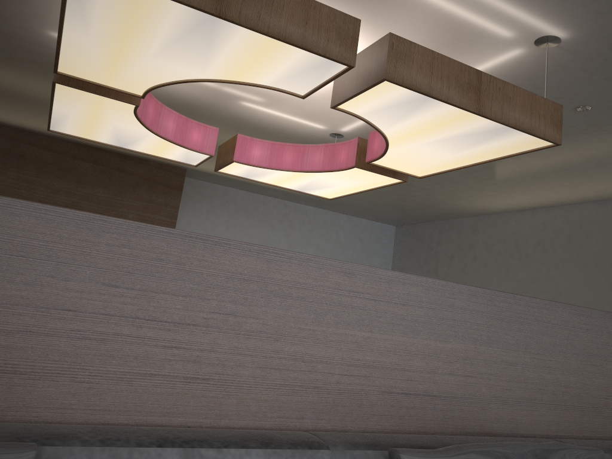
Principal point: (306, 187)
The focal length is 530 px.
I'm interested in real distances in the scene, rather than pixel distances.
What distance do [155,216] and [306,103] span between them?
11.2 ft

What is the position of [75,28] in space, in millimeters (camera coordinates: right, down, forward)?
(-984, -680, 2251)

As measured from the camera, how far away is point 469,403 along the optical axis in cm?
140

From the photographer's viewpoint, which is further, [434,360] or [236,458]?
[434,360]

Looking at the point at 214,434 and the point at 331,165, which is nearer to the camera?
the point at 214,434

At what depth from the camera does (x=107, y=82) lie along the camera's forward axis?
2.81 meters

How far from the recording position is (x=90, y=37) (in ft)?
7.61

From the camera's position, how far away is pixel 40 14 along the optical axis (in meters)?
3.43

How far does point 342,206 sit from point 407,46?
586 centimetres

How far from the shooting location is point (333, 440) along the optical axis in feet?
3.61

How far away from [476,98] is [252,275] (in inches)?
69.3

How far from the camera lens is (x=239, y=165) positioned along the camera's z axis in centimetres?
414

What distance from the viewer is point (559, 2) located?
258cm

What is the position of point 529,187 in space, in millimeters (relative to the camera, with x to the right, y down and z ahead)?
(2435, -6, 5765)

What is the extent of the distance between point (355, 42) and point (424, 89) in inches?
15.6

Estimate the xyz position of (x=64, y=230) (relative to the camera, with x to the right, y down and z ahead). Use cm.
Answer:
(-46, 8, 102)

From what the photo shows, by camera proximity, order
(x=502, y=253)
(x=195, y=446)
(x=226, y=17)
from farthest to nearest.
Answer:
(x=502, y=253) → (x=226, y=17) → (x=195, y=446)

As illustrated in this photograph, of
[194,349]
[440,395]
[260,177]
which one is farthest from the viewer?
[260,177]

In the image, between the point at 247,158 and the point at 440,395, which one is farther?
the point at 247,158

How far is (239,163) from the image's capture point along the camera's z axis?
13.3 feet

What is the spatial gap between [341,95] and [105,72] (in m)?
1.20

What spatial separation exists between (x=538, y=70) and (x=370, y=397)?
267 centimetres

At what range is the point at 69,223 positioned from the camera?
3.35 feet
